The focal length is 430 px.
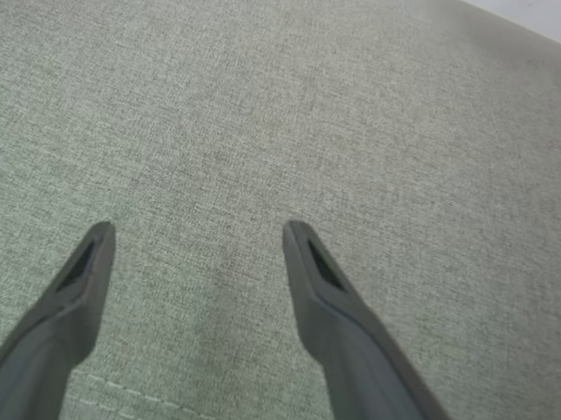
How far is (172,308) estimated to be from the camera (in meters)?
0.137

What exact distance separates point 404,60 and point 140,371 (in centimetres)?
21.6

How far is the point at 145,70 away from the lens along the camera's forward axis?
0.179 metres

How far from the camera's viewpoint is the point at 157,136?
0.164 metres

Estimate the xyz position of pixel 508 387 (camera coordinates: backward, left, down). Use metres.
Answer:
(-0.167, -0.078, 0.062)

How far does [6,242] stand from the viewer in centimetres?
12.7

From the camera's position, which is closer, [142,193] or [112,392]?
[112,392]

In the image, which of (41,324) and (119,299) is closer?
(41,324)

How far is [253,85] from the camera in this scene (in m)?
0.197

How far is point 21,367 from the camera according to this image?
6.1 cm

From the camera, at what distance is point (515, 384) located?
0.169m

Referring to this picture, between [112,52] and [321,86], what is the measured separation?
10.0 cm

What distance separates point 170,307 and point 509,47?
319 mm

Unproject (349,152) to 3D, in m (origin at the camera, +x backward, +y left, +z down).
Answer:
(-0.194, -0.029, -0.025)

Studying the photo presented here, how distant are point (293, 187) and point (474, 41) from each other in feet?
0.716

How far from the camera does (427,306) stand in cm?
17.0

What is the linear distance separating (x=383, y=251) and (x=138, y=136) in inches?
4.13

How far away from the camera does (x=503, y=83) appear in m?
0.280

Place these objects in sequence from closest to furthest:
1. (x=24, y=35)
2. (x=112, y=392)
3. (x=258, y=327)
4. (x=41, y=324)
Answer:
(x=41, y=324) → (x=112, y=392) → (x=258, y=327) → (x=24, y=35)

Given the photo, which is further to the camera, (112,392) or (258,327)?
(258,327)

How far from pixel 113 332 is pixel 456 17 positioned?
33.7cm

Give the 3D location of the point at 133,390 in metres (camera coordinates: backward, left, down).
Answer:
(-0.124, 0.044, 0.055)

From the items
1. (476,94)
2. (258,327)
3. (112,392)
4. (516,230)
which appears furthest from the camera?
(476,94)
